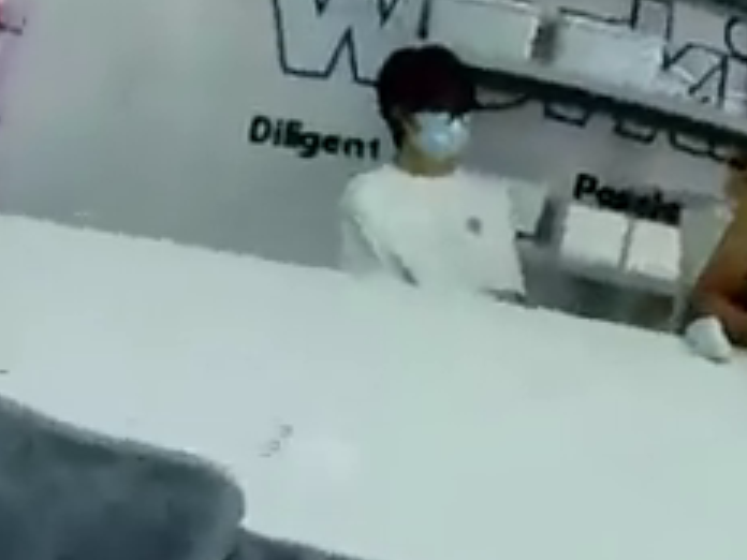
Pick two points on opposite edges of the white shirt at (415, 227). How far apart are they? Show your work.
Real span ≈ 40.1 cm
Edge pixels: (343, 221), (513, 237)
Span in pixels = √((513 - 343)² + (237 - 221)²) = 171 px
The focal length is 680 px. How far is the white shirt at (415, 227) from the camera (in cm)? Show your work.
Distance from the camera = focal length · real span / span in pixels = 680 · 40.1 / 171 = 159.5 cm
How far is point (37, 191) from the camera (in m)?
2.525
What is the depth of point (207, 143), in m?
2.615
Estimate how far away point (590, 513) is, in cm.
38.4
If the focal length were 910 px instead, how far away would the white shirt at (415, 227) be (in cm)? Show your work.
Distance from the camera = focal length · real span / span in pixels = 910 · 40.1 / 171 = 213.4 cm
